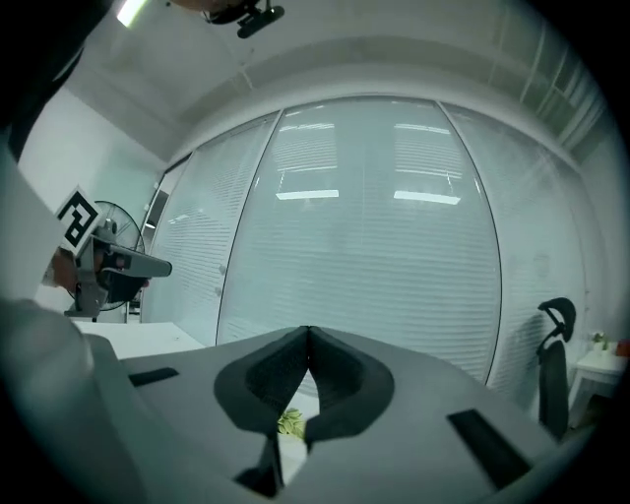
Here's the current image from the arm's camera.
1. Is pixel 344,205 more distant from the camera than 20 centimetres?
yes
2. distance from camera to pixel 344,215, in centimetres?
50.1 centimetres
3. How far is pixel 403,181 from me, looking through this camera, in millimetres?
471 millimetres
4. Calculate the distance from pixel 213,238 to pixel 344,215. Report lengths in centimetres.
64.0 centimetres
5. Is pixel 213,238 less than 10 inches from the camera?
no
